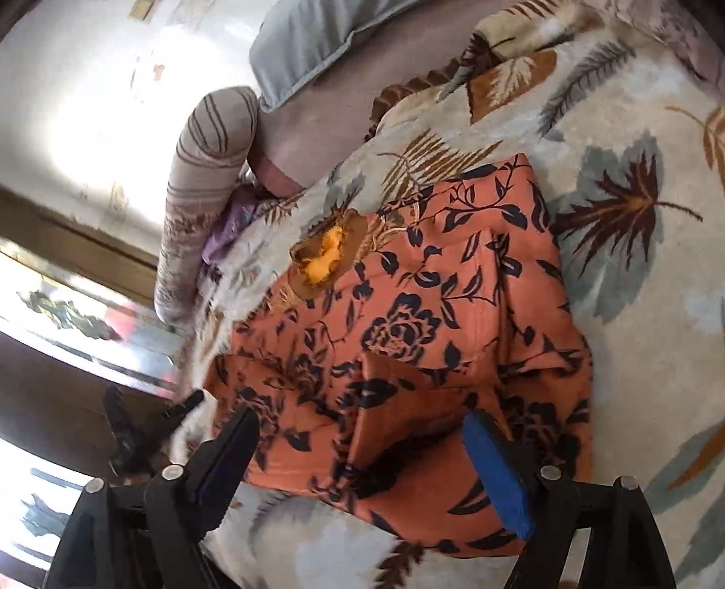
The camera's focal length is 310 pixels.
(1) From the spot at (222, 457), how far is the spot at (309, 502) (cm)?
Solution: The distance separating the spot at (222, 457) and the spot at (309, 502) is roughly 22.6 cm.
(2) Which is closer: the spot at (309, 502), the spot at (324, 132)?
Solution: Between the spot at (309, 502) and the spot at (324, 132), the one closer to the camera is the spot at (309, 502).
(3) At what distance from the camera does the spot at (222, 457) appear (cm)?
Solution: The spot at (222, 457) is at a depth of 7.4 cm.
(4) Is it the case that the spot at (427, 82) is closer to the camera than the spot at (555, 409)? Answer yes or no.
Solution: no
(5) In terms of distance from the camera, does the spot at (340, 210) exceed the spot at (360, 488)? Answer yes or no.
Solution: yes
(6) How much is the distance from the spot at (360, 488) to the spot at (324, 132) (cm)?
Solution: The real-world distance between the spot at (360, 488) and the spot at (324, 132) is approximately 54.3 cm.
